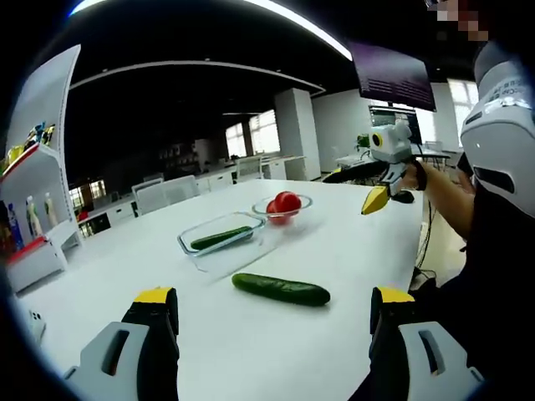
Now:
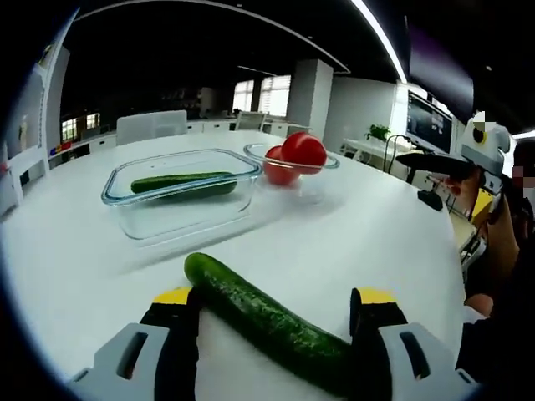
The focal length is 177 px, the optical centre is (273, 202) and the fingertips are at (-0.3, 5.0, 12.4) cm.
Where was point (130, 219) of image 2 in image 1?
[203, 261]
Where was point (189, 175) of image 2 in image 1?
[224, 232]
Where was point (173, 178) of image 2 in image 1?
[216, 236]
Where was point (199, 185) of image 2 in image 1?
[237, 238]
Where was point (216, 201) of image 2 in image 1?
[243, 244]
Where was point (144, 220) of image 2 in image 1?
[209, 260]
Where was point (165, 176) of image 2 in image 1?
[211, 236]
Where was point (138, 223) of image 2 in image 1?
[204, 263]
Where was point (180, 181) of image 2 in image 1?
[220, 237]
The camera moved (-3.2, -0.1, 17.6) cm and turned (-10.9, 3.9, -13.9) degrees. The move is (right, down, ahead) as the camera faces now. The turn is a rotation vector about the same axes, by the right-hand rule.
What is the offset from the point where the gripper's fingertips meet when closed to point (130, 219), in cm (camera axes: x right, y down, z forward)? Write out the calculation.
Same point in image 1: (203, 261)
Lens distortion: too large to triangulate
Depth ≈ 13.0 cm
Right of the camera ≈ -13.8 cm
Down from the camera ≈ 1.6 cm
Offset = (right, down, depth) − fingertips = (-13.8, 1.6, 13.0) − (-0.3, 5.0, 12.4) = (-13.5, -3.4, 0.6) cm
If I closed now, would that point be between the fingertips? no
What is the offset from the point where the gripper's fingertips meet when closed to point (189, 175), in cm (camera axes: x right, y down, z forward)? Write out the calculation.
Same point in image 1: (224, 232)
Lens distortion: too large to triangulate
Depth ≈ 23.1 cm
Right of the camera ≈ -12.0 cm
Down from the camera ≈ -4.0 cm
Offset = (right, down, depth) − fingertips = (-12.0, -4.0, 23.1) − (-0.3, 5.0, 12.4) = (-11.7, -9.0, 10.7) cm
If I closed now, would that point be between the fingertips? no
